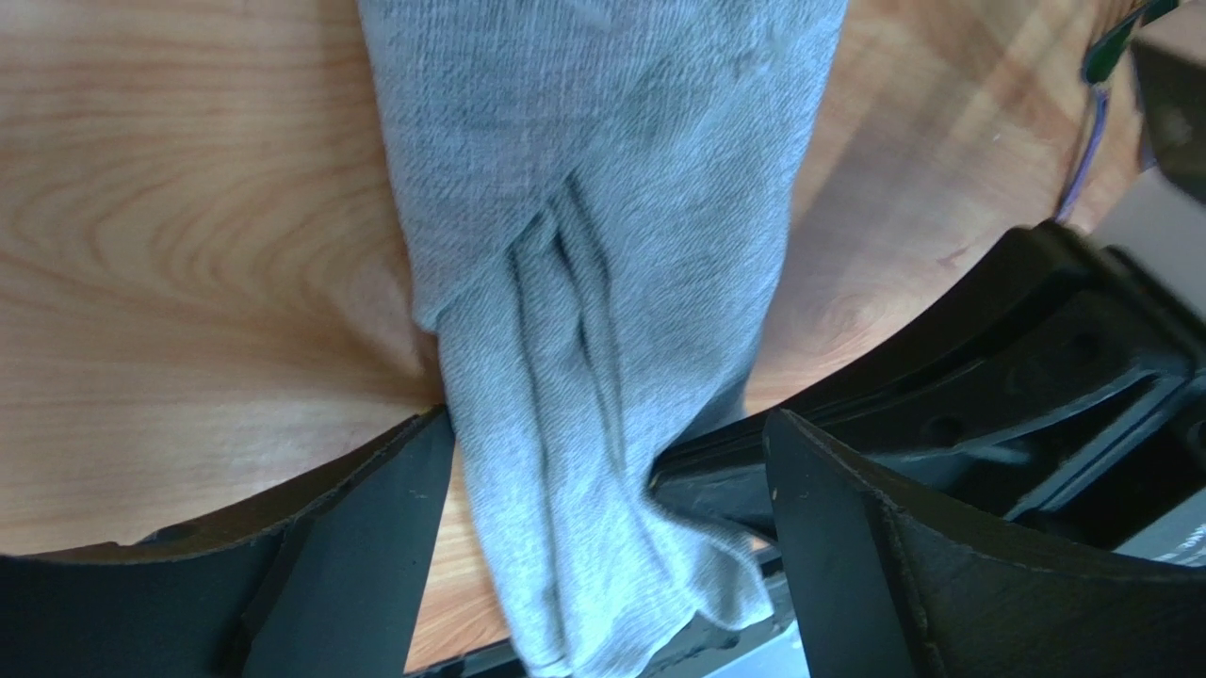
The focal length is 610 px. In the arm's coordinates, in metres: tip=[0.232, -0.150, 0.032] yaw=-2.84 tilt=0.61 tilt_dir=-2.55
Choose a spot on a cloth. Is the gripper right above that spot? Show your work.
Cloth: at (596, 121)
Going straight down, the gripper lands at: (591, 403)
Error right in the picture ~ 0.005 m
Error up in the picture ~ 0.070 m
Picture right, in the arm's axes = (cos(yaw), sin(yaw)) = (cos(-2.84), sin(-2.84)) = (-0.955, -0.297)
Picture up, in the arm's axes = (-sin(yaw), cos(yaw)) = (0.297, -0.955)
Move = error right * picture right + error up * picture up = 0.005 * (-0.955, -0.297) + 0.070 * (0.297, -0.955) = (0.016, -0.068) m
New position = tip + move = (0.232, -0.150) + (0.016, -0.068) = (0.248, -0.218) m
Distance to move = sqrt(0.016**2 + (-0.068)**2) = 0.070 m
Lined up (within 0.02 m)? 0.070 >= 0.02, so no
